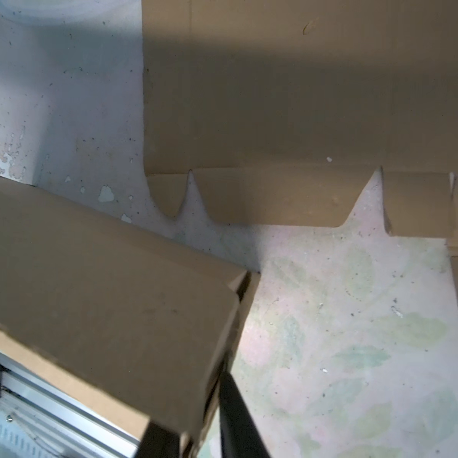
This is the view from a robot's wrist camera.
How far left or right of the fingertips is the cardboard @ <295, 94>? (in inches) 3.4 right
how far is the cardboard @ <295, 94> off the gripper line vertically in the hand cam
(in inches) 3.6 up
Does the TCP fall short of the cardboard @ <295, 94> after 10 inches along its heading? Nope
